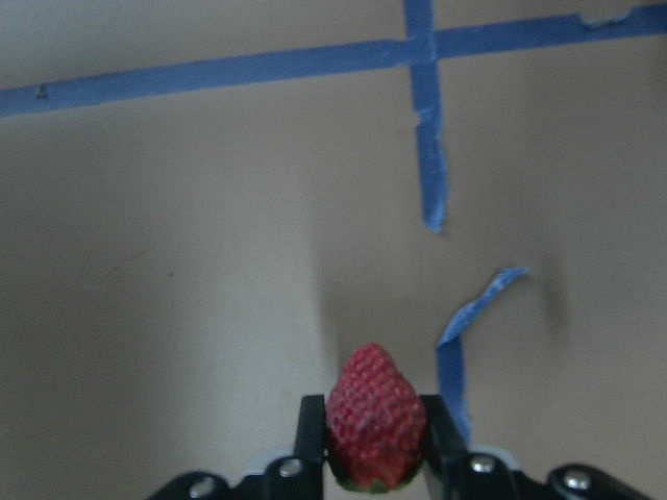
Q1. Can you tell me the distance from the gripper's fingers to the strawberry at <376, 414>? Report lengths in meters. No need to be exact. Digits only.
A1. 0.03

